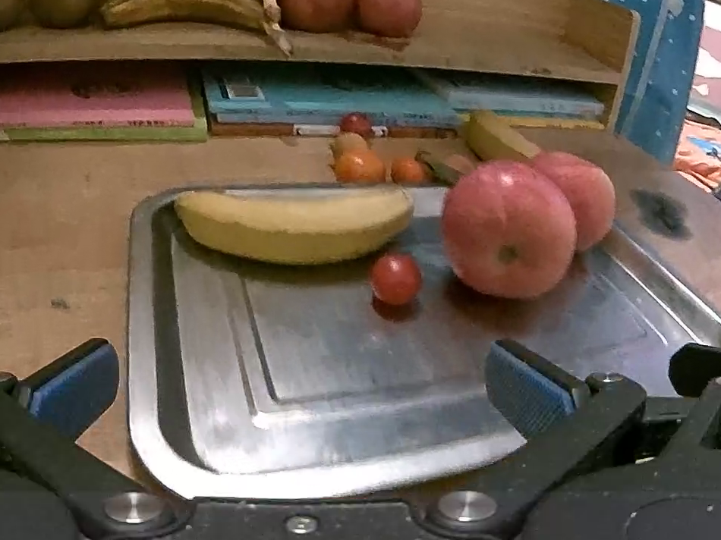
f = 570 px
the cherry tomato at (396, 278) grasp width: 24 millimetres
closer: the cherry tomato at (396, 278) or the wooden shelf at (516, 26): the cherry tomato
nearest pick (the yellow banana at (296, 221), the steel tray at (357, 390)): the steel tray
